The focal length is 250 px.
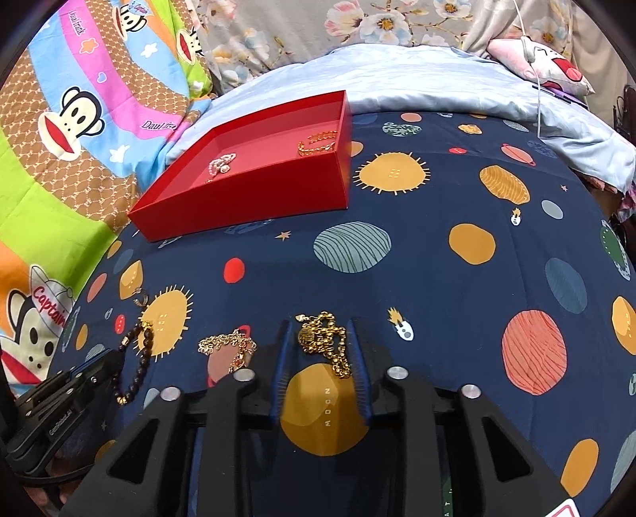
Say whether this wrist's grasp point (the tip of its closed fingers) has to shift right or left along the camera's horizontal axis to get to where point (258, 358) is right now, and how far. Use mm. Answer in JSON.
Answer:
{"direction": "left", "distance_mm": 24}

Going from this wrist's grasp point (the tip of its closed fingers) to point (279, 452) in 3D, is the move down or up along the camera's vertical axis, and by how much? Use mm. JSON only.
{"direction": "down", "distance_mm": 54}

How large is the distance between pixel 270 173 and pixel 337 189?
0.164 ft

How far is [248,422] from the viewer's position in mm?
62

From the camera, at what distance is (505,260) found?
0.12 metres

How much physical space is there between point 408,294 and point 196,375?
13.8cm

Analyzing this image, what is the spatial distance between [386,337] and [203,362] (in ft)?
0.37

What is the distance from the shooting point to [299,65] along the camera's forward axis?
2.633ft

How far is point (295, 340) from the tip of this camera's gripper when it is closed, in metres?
0.01

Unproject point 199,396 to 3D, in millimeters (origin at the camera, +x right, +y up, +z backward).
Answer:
(-41, -44, -69)

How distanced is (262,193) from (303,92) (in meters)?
0.39

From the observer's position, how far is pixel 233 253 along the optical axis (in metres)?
0.19

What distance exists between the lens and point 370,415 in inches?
2.47

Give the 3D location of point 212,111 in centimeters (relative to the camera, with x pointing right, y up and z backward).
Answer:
(-32.9, 47.7, -59.1)

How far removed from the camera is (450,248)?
14.2cm

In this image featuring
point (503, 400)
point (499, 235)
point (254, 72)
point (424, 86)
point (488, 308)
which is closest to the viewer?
point (503, 400)

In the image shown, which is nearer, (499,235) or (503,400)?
(503,400)

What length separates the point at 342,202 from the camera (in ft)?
0.60

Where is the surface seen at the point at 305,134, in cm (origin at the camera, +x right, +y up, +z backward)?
(-2.1, 19.5, -32.3)

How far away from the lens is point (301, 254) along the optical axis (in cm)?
16.9

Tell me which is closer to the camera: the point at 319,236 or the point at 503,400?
the point at 503,400

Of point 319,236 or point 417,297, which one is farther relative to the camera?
point 319,236

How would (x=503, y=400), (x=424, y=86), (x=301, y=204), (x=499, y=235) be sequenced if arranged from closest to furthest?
1. (x=503, y=400)
2. (x=499, y=235)
3. (x=301, y=204)
4. (x=424, y=86)

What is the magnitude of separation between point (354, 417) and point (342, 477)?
0.03 meters

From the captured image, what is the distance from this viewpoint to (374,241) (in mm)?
161

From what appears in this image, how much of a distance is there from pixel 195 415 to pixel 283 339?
1.87 inches

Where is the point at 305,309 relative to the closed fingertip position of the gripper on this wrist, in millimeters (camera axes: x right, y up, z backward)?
(-9, 12, -14)
